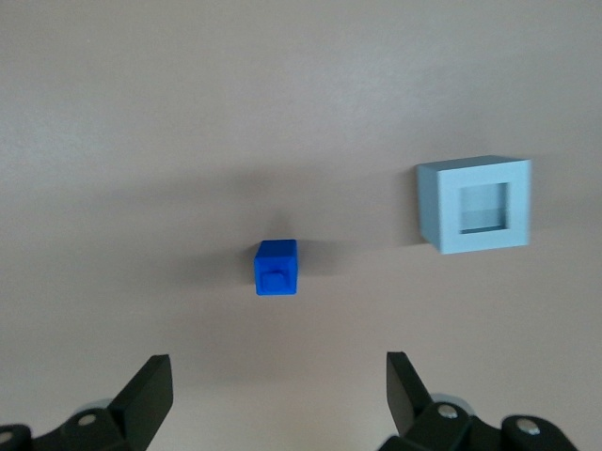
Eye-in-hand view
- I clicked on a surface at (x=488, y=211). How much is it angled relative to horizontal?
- 4 deg.
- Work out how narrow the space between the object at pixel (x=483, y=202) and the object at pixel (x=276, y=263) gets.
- 15.0 centimeters.
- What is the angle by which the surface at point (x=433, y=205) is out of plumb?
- 1 deg.
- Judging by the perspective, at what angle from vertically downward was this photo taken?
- 14 deg.
